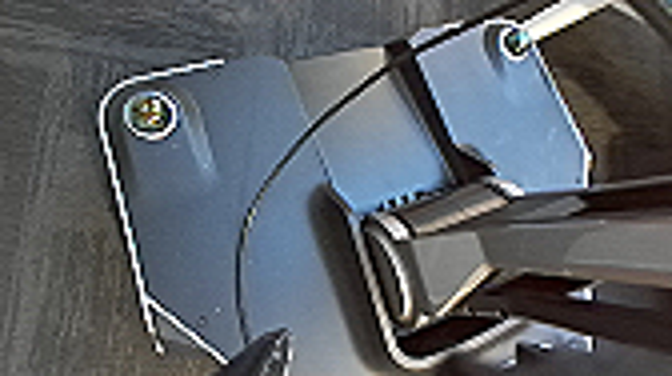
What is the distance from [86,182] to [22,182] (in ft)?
0.302

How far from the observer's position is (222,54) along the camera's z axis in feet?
2.323

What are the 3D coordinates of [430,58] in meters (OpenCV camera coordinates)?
(0.142, -0.202, 0.517)

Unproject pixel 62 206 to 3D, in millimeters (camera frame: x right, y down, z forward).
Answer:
(-455, 14, 602)

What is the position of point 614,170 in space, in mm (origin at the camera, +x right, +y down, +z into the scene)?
(818, -81, 1033)

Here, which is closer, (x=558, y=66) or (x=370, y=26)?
(x=370, y=26)

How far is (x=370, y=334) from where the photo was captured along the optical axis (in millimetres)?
418

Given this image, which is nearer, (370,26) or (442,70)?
(442,70)

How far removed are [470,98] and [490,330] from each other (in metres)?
0.320

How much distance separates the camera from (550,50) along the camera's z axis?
1054 mm

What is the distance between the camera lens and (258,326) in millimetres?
402

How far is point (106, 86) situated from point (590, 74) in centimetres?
129.8

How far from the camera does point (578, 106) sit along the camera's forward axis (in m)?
1.066

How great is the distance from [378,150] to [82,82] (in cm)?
53.9

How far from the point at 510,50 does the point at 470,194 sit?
1.003 feet

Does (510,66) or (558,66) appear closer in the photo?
(510,66)

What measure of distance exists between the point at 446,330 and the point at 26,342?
2.125 ft

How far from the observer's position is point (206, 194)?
42.4 cm

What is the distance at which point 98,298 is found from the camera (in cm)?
60.6

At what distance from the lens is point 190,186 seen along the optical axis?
0.420 m

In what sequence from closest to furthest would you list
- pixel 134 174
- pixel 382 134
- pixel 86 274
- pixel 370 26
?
pixel 134 174 < pixel 382 134 < pixel 86 274 < pixel 370 26

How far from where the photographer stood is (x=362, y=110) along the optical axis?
0.501m

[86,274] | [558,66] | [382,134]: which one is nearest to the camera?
[382,134]
